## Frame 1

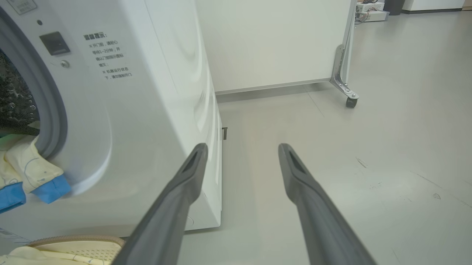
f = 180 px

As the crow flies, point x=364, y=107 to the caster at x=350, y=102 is 7.1 cm.
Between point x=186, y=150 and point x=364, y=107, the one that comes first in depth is point x=186, y=150.
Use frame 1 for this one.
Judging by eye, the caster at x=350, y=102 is 78.0 cm from the camera.
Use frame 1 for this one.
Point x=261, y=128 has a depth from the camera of 77.3 cm.
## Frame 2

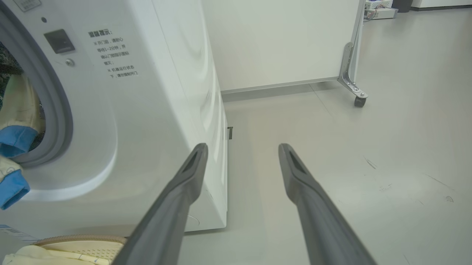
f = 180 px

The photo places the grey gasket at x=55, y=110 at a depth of 21.2 cm.
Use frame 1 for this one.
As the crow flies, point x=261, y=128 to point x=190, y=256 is 53.0 cm.
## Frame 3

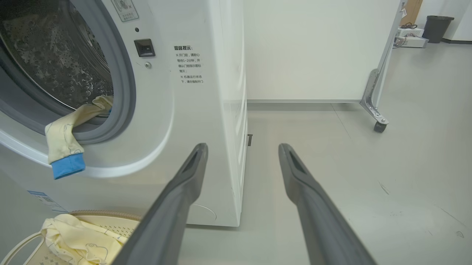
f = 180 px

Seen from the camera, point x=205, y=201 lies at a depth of 39.1 cm.
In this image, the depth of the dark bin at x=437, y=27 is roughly 256.6 cm.
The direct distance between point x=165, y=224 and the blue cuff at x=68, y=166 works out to 36.1 cm.
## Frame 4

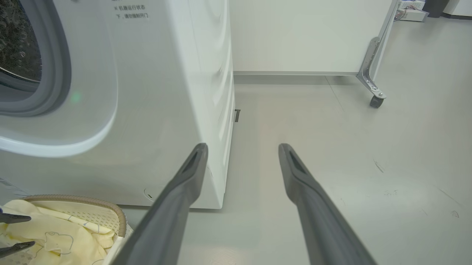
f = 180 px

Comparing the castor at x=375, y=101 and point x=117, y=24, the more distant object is the castor at x=375, y=101.
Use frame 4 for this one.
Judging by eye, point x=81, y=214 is 35.1 cm from the camera.
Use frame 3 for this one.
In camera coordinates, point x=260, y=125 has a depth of 90.6 cm.
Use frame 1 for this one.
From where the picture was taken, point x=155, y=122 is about 22.1 cm away.
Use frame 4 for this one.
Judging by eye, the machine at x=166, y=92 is 20.0 cm from the camera.
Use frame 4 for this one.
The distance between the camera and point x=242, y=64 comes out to 79.8 cm.
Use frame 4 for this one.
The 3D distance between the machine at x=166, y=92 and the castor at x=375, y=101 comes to 82.7 cm.
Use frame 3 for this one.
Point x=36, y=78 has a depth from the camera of 35.9 cm.
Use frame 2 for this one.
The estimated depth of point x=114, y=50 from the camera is 16.0 cm.
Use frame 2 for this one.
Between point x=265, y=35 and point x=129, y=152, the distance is 70.7 cm.
